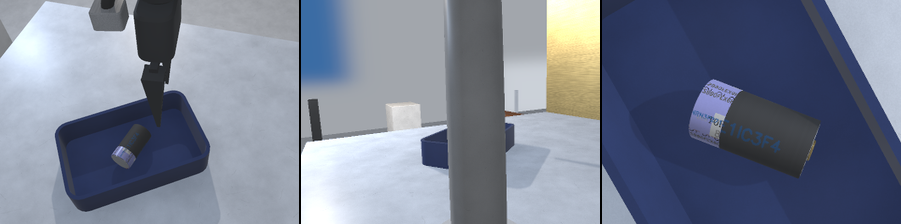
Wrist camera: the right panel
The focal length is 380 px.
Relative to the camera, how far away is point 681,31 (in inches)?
9.00

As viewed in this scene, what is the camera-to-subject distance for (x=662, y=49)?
230 millimetres

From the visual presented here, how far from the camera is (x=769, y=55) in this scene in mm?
219

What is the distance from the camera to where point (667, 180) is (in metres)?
0.229

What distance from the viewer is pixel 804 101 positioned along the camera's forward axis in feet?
0.706

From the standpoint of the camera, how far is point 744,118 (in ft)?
0.617

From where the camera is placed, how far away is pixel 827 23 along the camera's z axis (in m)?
0.172
